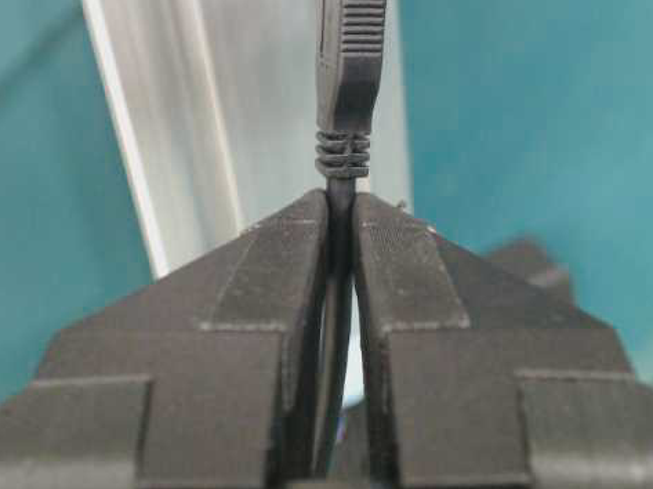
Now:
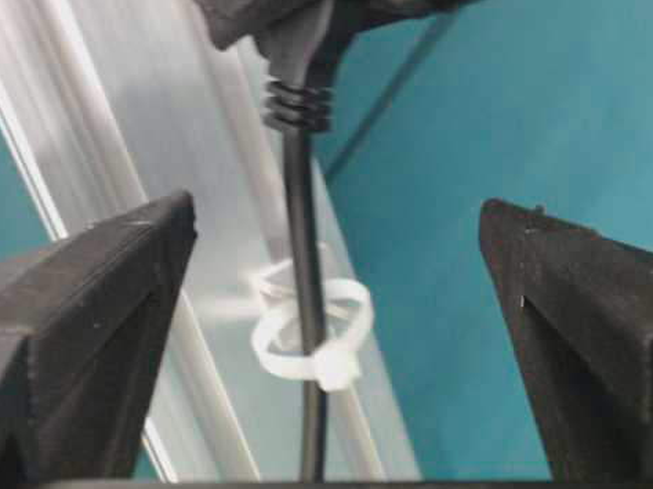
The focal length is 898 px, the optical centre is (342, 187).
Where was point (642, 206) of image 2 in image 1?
out of view
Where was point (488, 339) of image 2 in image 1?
[525, 43]
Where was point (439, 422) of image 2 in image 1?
[444, 124]
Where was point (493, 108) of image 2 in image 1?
out of view
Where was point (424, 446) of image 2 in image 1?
[420, 147]
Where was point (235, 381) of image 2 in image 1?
out of view
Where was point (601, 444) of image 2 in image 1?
on the gripper
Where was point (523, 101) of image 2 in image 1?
out of view
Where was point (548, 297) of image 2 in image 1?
on the gripper
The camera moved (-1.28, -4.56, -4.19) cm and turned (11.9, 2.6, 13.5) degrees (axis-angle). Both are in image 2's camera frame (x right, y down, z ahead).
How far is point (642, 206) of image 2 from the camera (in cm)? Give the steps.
Match in image 1: out of view, so can't triangulate
Depth ≈ 30.8 cm
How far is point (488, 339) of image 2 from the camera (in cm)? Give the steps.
Match in image 1: (525, 43)
Lens distortion: small
Without the rotation = (525, 43) rotated by (-11.9, -2.6, -13.5) degrees = (465, 196)
Parallax in y = 196 − 339 = -143 px
Pixels from centre = 196 − 187 = 9 px
Depth = (focal length × move down − pixels from centre × move ahead) ÷ parallax = (898 × (-4.56) − 9 × (-4.19)) ÷ (-143) = (-4094.88 − (-37.71)) ÷ (-143) = -4057.17 ÷ (-143) = 28.4 cm
